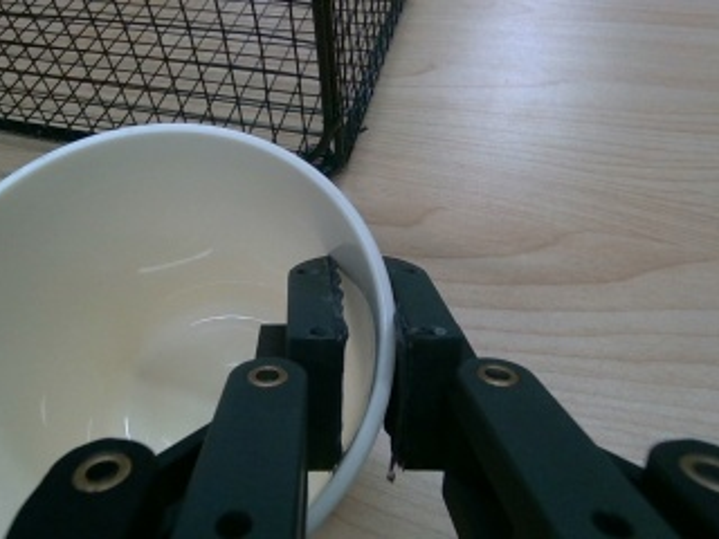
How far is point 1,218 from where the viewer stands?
0.102 m

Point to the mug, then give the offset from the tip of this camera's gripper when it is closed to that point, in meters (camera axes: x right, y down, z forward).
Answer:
[117, 326], offset (-0.076, 0.012, 0.038)

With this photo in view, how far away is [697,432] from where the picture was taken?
0.160 m

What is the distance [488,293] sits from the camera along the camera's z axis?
0.187 metres

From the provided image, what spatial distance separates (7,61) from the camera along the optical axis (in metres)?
0.272

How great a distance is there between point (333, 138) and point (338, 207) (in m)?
0.112

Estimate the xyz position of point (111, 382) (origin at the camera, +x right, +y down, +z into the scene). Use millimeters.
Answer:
(-81, 37, 151)

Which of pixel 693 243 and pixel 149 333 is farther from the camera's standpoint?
pixel 693 243

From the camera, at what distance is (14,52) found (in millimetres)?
277

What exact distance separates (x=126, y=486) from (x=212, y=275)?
0.113 m

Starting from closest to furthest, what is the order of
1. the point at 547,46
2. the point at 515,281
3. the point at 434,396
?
the point at 434,396 → the point at 515,281 → the point at 547,46

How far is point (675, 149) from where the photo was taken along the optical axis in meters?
0.227

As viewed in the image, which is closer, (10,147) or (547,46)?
(10,147)

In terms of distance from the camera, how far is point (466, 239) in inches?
7.90

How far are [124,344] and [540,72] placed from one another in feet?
0.768

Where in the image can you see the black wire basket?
[117,57]

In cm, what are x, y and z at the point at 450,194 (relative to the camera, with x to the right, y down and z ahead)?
(3.8, -3.2, 21.3)

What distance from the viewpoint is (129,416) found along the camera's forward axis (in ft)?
0.501

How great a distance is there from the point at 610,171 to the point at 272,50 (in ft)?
0.599
